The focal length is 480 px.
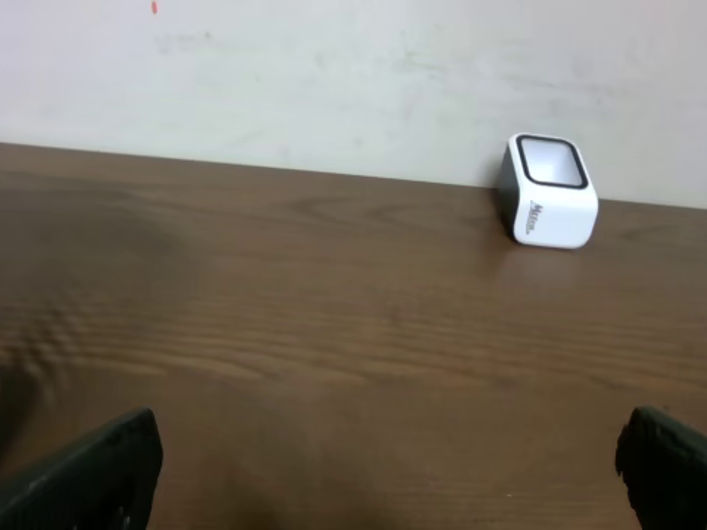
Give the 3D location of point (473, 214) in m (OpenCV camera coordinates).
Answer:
(0.142, -0.060, 0.557)

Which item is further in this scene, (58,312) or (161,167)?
(161,167)

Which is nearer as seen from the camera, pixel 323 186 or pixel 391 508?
pixel 391 508

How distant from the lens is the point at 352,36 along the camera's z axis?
52.7cm

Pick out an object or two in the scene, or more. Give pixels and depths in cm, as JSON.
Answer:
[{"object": "pale back wall", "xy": [354, 74], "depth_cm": 54.8}, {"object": "plain pale wall", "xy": [280, 66], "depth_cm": 54.4}]

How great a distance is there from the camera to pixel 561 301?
0.429 m

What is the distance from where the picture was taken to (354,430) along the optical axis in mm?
295

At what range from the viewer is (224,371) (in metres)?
0.326

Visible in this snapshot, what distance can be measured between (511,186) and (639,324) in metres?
0.193

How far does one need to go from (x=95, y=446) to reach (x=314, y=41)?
52.7 cm

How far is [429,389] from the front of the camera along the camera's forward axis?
1.074 ft

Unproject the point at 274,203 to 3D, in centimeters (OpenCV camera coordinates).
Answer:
(-8.4, -6.6, 52.8)

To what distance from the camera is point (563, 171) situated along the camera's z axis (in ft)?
1.643

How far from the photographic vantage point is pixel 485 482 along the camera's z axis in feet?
0.894

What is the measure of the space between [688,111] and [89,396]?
0.699 m

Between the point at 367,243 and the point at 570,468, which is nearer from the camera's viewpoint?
the point at 570,468

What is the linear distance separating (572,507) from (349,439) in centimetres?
13.4

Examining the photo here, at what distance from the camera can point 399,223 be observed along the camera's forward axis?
1.709ft
